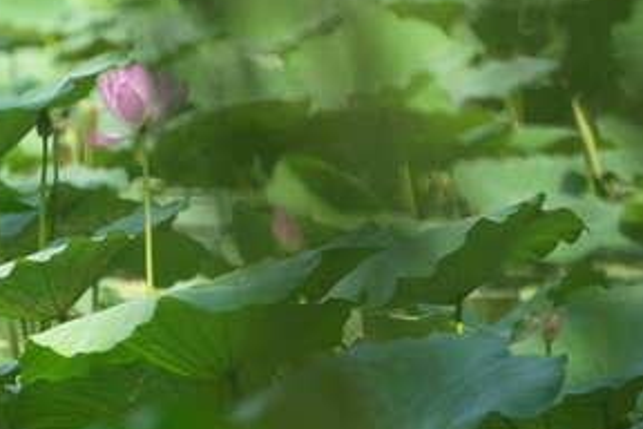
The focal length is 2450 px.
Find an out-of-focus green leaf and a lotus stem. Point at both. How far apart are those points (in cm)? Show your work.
Out-of-focus green leaf: at (458, 255), depth ≈ 368.9 cm
Lotus stem: at (148, 222), depth ≈ 416.4 cm
Difference across the image ≈ 48.0 cm
Depth difference = 416.4 − 368.9 = 47.5 cm
Total distance = √(difference across the image² + depth difference²) = √(48.0² + 47.5²) = 67.5 cm
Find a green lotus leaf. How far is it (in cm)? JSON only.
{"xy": [197, 329], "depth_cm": 354.6}
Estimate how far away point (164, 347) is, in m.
3.634
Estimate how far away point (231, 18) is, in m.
2.183
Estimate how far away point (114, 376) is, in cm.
375.0
